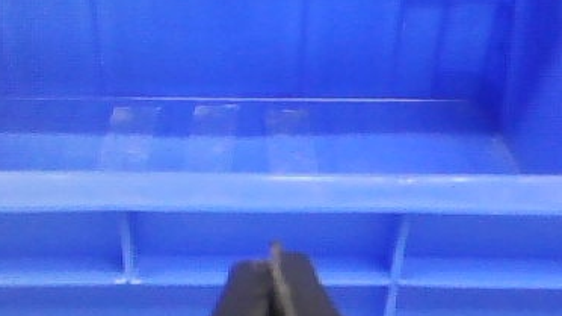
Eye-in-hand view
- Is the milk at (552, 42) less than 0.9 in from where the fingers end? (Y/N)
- The camera can't see the milk from here.
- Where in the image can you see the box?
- (233, 192)
